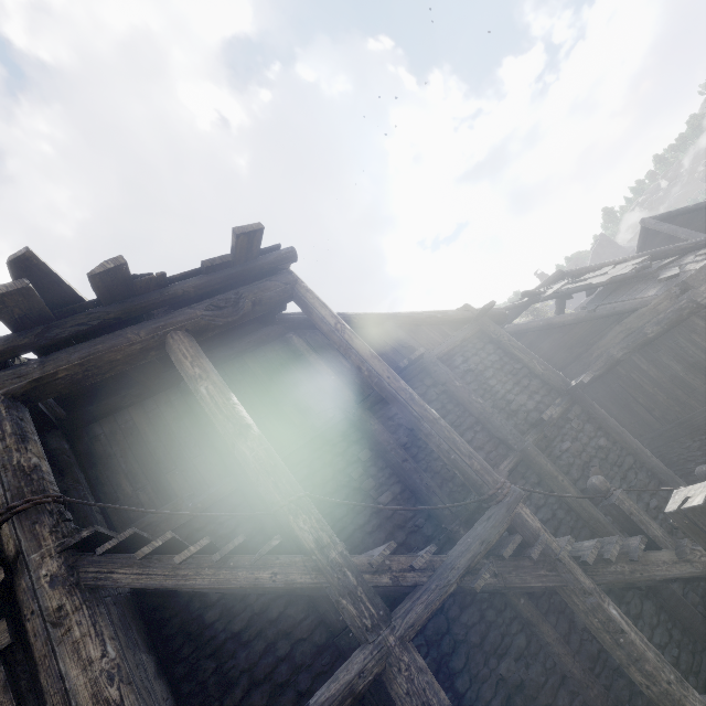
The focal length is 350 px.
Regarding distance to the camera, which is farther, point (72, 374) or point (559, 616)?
point (559, 616)

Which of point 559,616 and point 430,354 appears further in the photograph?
point 430,354

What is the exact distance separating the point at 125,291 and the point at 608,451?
33.6 feet

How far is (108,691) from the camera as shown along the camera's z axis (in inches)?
122

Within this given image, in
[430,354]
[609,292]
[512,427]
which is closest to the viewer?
[512,427]

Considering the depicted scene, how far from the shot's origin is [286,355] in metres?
8.09

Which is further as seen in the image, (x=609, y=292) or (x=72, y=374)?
(x=609, y=292)

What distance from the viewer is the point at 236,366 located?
25.1 feet

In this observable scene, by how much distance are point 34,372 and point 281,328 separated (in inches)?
182

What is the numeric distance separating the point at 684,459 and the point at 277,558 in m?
12.1

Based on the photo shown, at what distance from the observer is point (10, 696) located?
10.1ft

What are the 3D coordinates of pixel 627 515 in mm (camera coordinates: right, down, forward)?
(3916, 2324, 5043)

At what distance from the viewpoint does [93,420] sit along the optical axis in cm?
641

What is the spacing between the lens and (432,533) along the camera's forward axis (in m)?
6.50

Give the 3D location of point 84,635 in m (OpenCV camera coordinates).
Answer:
(-2.48, 2.61, 3.26)

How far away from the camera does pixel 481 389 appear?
8570 mm

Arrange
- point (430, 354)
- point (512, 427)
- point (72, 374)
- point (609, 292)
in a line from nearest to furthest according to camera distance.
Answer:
point (72, 374), point (512, 427), point (430, 354), point (609, 292)

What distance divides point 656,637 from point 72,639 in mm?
8712

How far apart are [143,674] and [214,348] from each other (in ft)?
17.6

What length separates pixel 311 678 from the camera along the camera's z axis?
502cm

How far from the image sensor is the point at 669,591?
256 inches

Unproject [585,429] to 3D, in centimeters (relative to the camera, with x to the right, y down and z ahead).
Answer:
(553, 183, 841)

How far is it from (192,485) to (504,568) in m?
5.04
